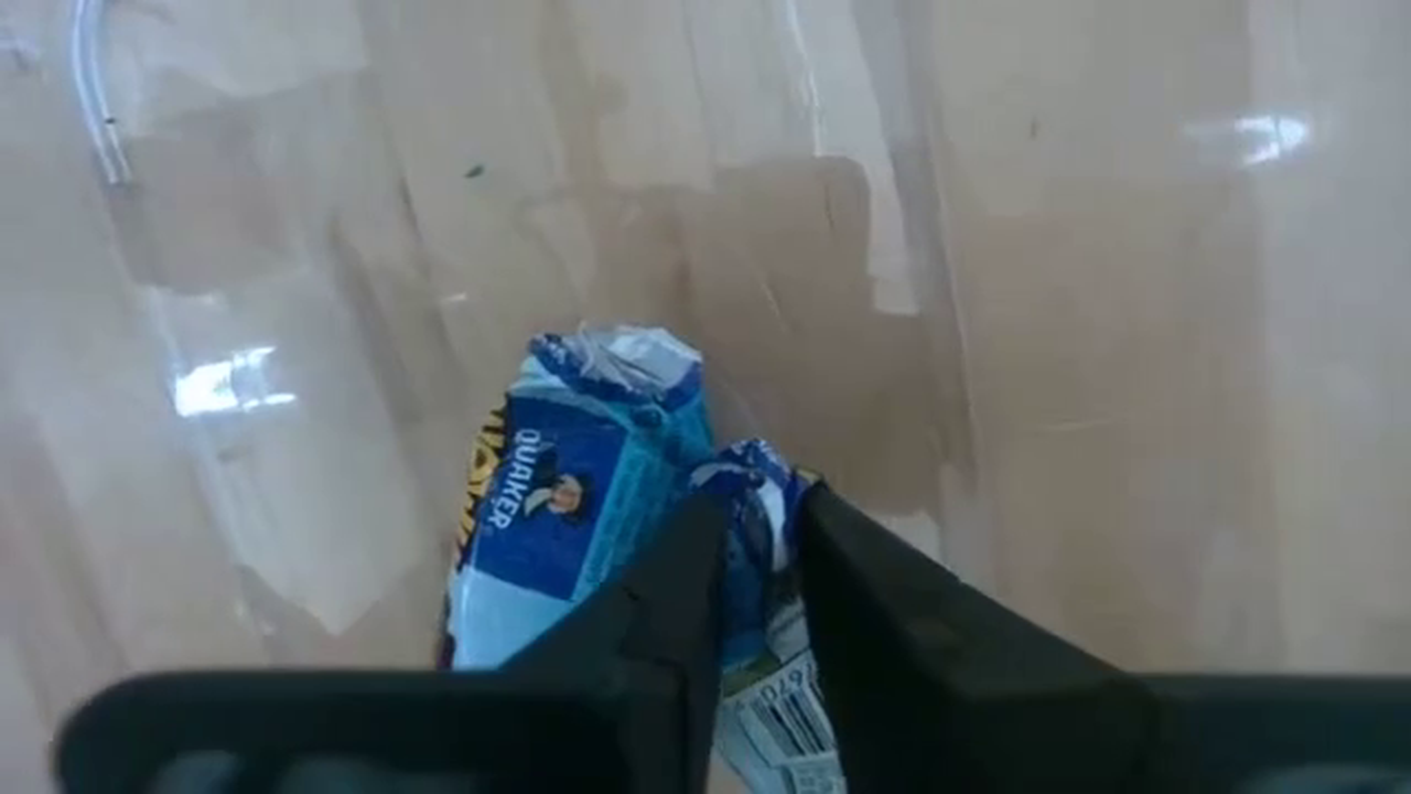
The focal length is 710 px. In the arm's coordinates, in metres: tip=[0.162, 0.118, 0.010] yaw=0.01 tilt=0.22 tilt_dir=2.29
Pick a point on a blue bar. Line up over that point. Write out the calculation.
Blue bar: at (552, 519)
Going straight down, the gripper lands at: (770, 514)
Error right in the image ≈ -0.029 m
Error up in the image ≈ 0.003 m
Image right, in the arm's axes = (cos(yaw), sin(yaw)) = (cos(0.01), sin(0.01)) = (1.000, 0.010)
Image up, in the arm's axes = (-sin(yaw), cos(yaw)) = (-0.010, 1.000)
Move = error right × image right + error up × image up = -0.029 × (1.000, 0.010) + 0.003 × (-0.010, 1.000) = (-0.029, 0.003) m
Target = tip + move = (0.162, 0.118) + (-0.029, 0.003) = (0.133, 0.121) m
Distance to move = √((-0.029)² + 0.003²) = 0.029 m
Lined up before moving (within 0.02 m)? 0.029 ≥ 0.02, so no
